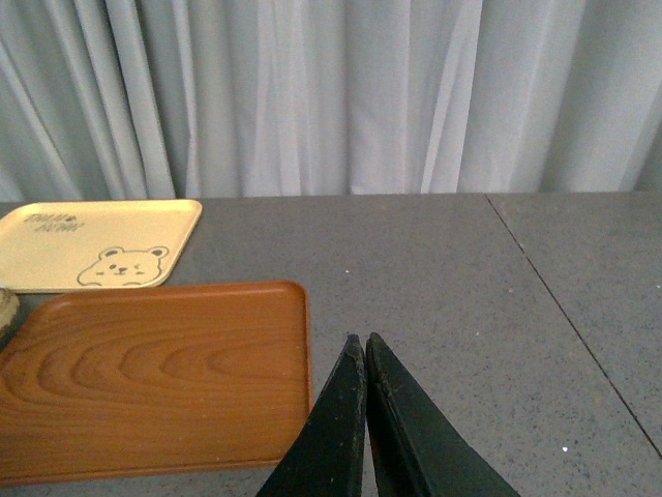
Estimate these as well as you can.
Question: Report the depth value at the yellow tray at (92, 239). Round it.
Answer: Roughly 60 centimeters

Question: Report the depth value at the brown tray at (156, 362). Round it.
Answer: Roughly 40 centimeters

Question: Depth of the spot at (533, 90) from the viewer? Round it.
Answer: Roughly 60 centimeters

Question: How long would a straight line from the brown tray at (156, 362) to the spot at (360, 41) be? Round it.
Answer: Roughly 48 centimeters

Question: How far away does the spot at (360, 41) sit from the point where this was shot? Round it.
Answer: Roughly 56 centimeters

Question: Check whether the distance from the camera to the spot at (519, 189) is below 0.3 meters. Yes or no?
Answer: No

